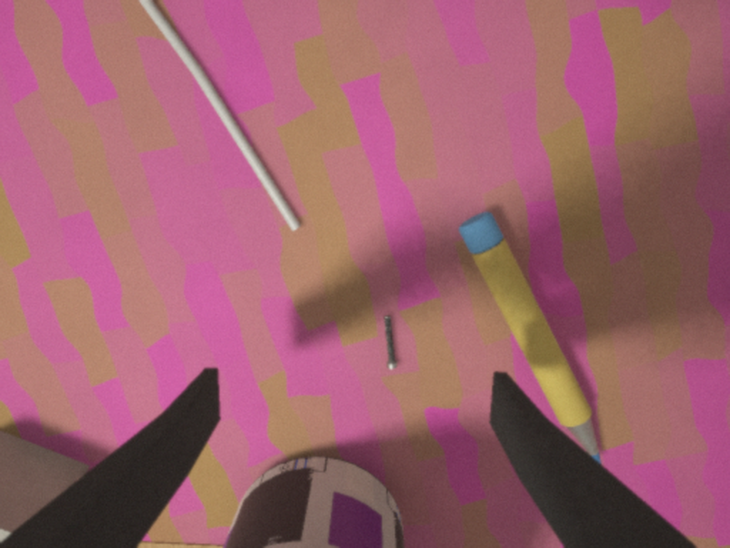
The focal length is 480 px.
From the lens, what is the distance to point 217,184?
0.609ft

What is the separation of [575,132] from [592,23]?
0.038 m

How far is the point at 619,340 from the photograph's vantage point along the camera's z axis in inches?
7.78

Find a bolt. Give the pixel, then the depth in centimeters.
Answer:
(389,344), 19.5 centimeters

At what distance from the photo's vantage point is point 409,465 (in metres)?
0.210

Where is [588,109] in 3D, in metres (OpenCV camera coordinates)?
(0.083, -0.062, 0.179)

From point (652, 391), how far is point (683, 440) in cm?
2.8

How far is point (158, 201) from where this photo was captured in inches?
7.37

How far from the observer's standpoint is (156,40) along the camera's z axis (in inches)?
6.89

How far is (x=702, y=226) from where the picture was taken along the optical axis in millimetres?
188

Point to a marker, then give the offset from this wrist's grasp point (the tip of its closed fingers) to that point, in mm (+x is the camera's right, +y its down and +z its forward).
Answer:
[529,327], offset (66, -20, 26)

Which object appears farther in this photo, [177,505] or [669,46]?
[177,505]

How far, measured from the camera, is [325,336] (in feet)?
0.650

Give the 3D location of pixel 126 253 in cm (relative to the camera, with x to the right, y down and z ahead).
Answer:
(-9.6, -0.8, 19.2)

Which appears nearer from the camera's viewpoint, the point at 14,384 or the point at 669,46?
the point at 669,46

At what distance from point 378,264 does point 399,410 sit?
64 millimetres

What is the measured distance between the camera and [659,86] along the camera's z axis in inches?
6.96

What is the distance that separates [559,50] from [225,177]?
0.133 m
